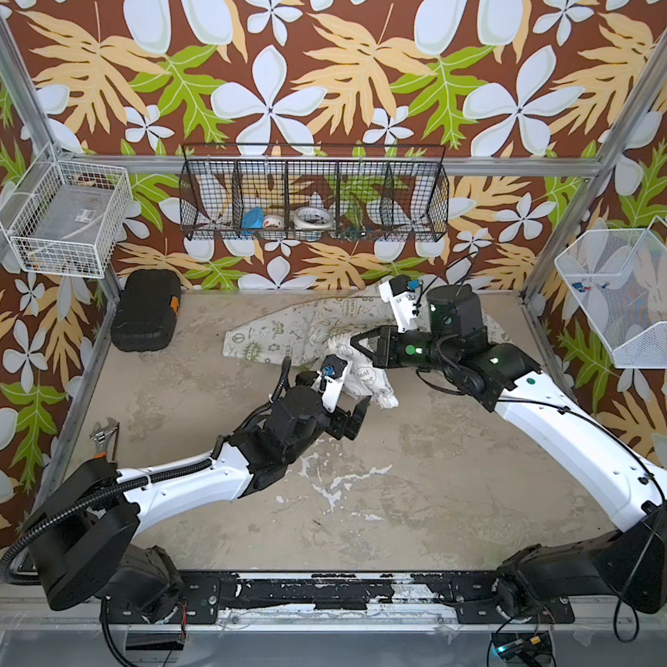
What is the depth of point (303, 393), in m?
0.626
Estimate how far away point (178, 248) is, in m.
1.158
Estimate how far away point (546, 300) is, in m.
1.210
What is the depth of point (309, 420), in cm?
60.9
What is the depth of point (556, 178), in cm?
99.9
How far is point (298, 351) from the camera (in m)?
1.052
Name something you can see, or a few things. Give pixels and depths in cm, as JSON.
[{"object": "black tool case", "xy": [148, 305], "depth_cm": 112.4}]
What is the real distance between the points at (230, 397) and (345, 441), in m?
0.288
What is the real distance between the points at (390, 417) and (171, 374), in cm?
53.1
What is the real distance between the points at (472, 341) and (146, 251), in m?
0.898
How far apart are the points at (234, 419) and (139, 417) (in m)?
0.217
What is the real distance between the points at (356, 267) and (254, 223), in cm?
37.6
